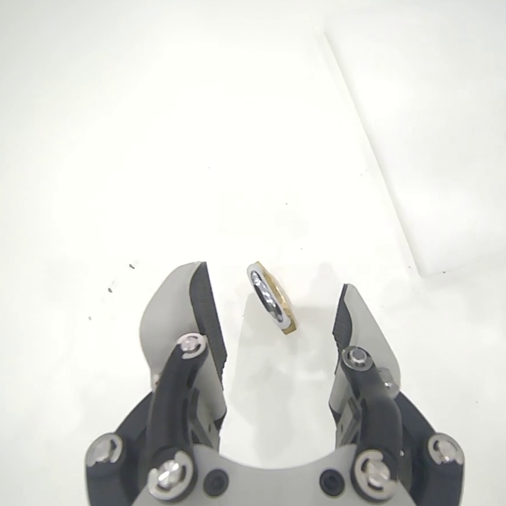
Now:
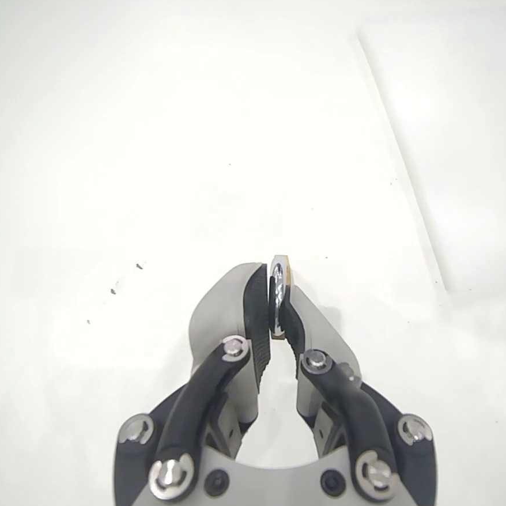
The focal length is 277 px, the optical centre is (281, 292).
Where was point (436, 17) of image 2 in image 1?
[402, 8]
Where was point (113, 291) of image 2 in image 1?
[110, 290]
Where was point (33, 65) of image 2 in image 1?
[31, 90]
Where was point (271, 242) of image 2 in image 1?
[249, 238]
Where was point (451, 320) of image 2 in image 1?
[425, 303]
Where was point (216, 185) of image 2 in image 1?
[197, 188]
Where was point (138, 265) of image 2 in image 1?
[131, 265]
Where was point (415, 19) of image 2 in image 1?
[381, 12]
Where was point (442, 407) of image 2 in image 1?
[420, 388]
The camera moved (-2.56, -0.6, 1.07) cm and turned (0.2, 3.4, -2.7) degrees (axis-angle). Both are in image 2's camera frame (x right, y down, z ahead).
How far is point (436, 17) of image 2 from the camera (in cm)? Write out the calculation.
In image 1: (402, 8)
Lens distortion: too large to triangulate
Depth ≈ 18.9 cm
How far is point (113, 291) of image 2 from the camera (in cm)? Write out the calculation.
In image 1: (110, 290)
Lens distortion: small
With the camera's turn undone = (110, 290) rotated by (-0.2, -3.4, 2.7) degrees = (87, 282)
Shift in x = 87 - 113 = -26 px
Pixels from centre = 87 - 281 = -194 px
Depth = (focal length * move right - pixels from centre * move ahead) / shift = (277 * (-2.56) - (-194) * 1.07) / (-26) = (-709.12 - (-207.58)) / (-26) = -501.54 / (-26) = 19.3 cm
